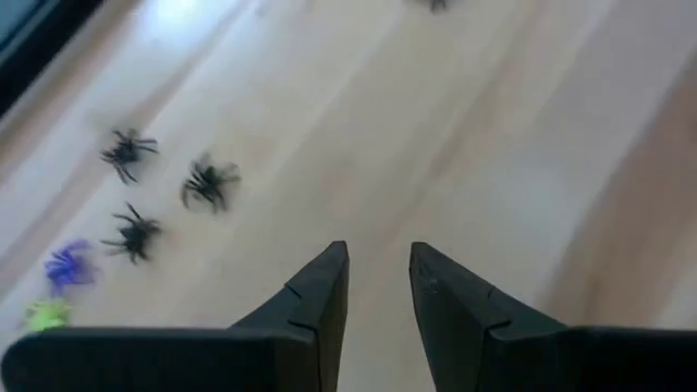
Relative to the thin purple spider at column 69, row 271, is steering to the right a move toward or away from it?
Away from.
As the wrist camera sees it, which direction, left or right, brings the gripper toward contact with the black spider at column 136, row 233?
Left.
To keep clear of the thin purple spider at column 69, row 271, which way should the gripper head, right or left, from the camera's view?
Right.
